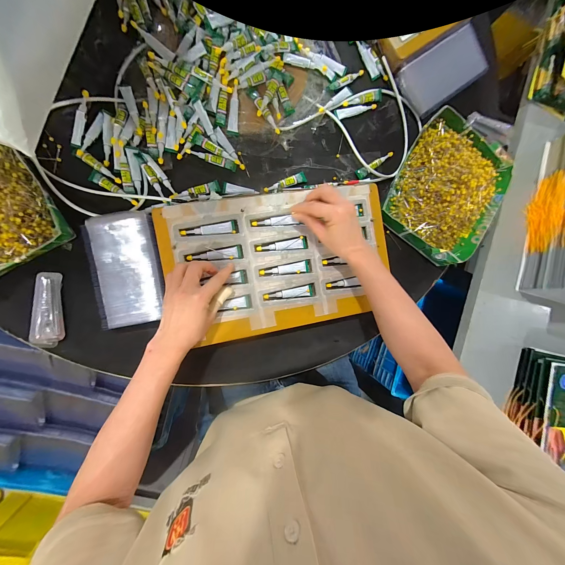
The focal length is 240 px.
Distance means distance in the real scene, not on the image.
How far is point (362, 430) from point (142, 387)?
25.9cm

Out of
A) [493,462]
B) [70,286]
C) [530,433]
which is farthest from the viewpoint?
[530,433]

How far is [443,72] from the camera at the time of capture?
1.469 feet

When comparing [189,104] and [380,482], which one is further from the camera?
[189,104]

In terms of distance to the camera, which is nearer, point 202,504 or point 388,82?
point 202,504

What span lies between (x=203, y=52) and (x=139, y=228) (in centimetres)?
29.5

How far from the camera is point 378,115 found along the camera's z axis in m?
0.454

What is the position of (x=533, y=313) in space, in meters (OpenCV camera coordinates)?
(0.508, 0.062, 0.480)

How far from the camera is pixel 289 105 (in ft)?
1.360

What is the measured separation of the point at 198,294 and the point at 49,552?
0.863 feet

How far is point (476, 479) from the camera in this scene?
0.565 feet

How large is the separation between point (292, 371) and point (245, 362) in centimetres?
9.4

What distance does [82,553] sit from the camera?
206 millimetres

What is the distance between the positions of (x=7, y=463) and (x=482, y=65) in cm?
121.9

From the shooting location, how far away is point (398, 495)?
0.579ft

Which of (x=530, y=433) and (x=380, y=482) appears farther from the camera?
(x=530, y=433)

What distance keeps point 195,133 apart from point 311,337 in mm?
406

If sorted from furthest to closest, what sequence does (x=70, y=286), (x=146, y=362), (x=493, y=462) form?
(x=70, y=286) > (x=146, y=362) > (x=493, y=462)

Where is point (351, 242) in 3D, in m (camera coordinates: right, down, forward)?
(0.099, -0.058, 0.340)

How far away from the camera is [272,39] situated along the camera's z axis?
1.310 feet

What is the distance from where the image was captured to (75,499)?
247mm

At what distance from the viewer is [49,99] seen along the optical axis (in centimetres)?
23.7

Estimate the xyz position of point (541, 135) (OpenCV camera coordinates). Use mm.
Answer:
(532, -302, 487)
